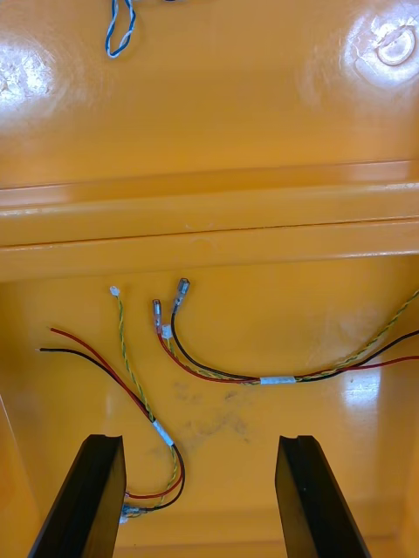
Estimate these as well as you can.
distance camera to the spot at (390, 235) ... 137 mm
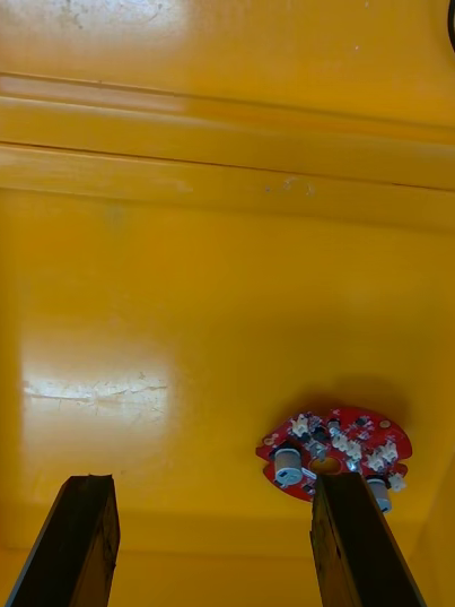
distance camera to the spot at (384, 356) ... 262 mm
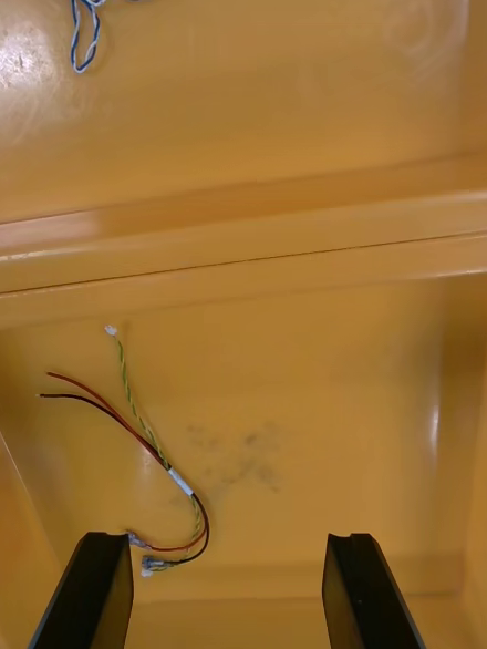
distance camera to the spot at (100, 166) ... 209 mm
